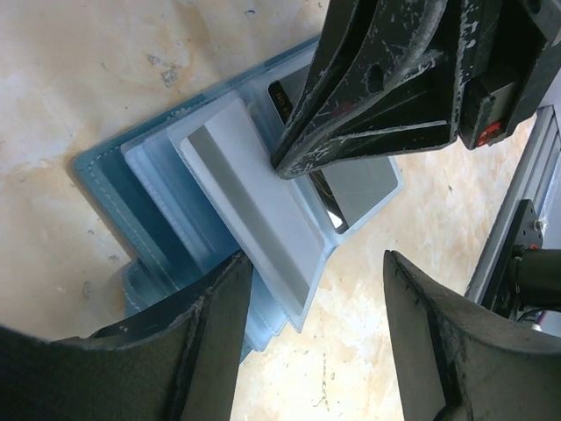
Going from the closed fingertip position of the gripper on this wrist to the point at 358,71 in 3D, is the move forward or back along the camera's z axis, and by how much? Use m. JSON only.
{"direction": "back", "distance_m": 0.030}

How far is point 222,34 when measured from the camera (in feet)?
0.569

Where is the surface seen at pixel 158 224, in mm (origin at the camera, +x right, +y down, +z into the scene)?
(-44, 5, 141)

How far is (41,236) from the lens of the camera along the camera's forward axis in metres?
0.128

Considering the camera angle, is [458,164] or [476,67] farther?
[458,164]

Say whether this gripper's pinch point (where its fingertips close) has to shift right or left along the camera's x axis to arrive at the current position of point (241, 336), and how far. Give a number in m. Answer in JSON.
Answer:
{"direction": "left", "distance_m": 0.027}

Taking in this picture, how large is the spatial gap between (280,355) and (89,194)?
11.3 centimetres

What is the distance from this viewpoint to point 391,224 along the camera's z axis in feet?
0.825

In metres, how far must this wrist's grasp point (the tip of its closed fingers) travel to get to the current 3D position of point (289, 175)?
0.046

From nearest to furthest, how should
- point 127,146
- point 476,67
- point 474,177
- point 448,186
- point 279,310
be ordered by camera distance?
1. point 476,67
2. point 127,146
3. point 279,310
4. point 448,186
5. point 474,177

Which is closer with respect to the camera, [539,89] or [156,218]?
[539,89]

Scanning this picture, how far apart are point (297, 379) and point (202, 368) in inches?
4.72

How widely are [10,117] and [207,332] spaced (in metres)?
0.094

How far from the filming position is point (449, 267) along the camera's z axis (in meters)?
0.303

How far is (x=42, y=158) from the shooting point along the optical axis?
12.9 centimetres

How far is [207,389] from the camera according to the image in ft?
0.299

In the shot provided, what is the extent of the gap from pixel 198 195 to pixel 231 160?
0.019m

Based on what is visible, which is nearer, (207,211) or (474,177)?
(207,211)

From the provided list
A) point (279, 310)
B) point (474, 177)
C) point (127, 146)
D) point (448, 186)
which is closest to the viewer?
point (127, 146)

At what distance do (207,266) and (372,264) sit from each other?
124 mm

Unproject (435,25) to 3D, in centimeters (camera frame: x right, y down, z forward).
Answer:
(3.6, -4.3, 8.4)

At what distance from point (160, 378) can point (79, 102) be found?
108 mm

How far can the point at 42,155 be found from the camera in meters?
0.129

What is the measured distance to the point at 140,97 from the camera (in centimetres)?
14.9

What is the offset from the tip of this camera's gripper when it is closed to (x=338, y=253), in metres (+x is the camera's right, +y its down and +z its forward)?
(0.020, 0.006, 0.068)

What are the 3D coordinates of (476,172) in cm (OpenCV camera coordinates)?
(18.8, -3.7, 34.6)

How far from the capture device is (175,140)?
133mm
